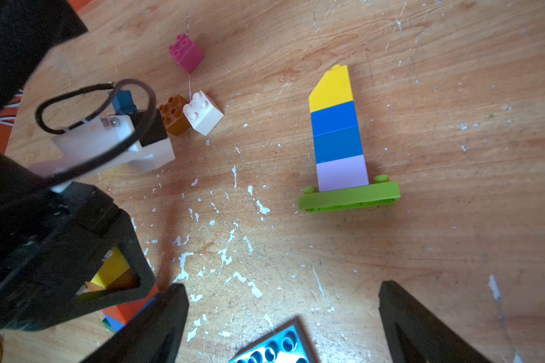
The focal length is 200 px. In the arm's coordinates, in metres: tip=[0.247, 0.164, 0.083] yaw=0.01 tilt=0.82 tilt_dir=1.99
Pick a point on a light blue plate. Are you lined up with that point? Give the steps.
Light blue plate: at (275, 346)
Going straight down, the gripper lands at: (319, 271)
Offset right in the image ≈ -0.031 m
Offset up in the image ≈ -0.049 m
Image right, in the arm's axes = (cos(yaw), sin(yaw)) = (cos(0.01), sin(0.01)) = (1.000, 0.010)
Image up, in the arm's axes = (-sin(yaw), cos(yaw)) = (-0.010, 1.000)
Move = offset right × image right + offset up × image up = -0.031 × (1.000, 0.010) + (-0.049) × (-0.010, 1.000) = (-0.031, -0.049) m
Goal = tip + move = (0.247, 0.164) + (-0.031, -0.049) = (0.216, 0.115) m
Distance to move = √((-0.031)² + (-0.049)²) = 0.058 m
Lined up (within 0.02 m)? 0.058 ≥ 0.02, so no
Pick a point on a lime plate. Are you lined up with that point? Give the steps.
Lime plate: at (348, 198)
Going straight down, the gripper lands at: (319, 271)
Offset right in the image ≈ 0.028 m
Offset up in the image ≈ 0.047 m
Image right, in the arm's axes = (cos(yaw), sin(yaw)) = (cos(0.01), sin(0.01)) = (1.000, 0.010)
Image up, in the arm's axes = (-sin(yaw), cos(yaw)) = (-0.010, 1.000)
Move = offset right × image right + offset up × image up = 0.028 × (1.000, 0.010) + 0.047 × (-0.010, 1.000) = (0.028, 0.047) m
Goal = tip + move = (0.247, 0.164) + (0.028, 0.047) = (0.275, 0.211) m
Distance to move = √(0.028² + 0.047²) = 0.055 m
Lined up (within 0.02 m)? 0.055 ≥ 0.02, so no
